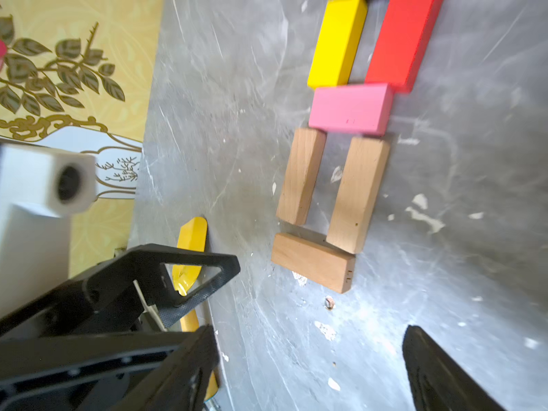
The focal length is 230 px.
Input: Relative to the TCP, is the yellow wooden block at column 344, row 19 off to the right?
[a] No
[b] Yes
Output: b
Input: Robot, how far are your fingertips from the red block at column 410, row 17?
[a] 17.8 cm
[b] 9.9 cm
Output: a
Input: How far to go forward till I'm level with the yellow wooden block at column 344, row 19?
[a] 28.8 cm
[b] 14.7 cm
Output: b
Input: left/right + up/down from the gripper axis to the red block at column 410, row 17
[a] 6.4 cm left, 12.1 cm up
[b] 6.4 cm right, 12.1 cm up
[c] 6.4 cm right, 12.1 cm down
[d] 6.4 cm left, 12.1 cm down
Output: b
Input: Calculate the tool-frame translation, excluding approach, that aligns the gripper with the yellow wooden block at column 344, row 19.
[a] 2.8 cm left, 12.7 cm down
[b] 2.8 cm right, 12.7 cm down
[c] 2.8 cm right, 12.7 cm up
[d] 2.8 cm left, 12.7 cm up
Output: c
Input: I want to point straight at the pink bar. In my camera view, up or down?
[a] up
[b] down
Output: a
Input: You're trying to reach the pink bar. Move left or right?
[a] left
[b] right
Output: b
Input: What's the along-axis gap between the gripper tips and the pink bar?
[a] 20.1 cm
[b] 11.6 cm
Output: b
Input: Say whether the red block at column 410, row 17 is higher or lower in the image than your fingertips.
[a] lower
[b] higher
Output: b
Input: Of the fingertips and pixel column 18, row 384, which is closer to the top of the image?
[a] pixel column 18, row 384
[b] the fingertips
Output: b
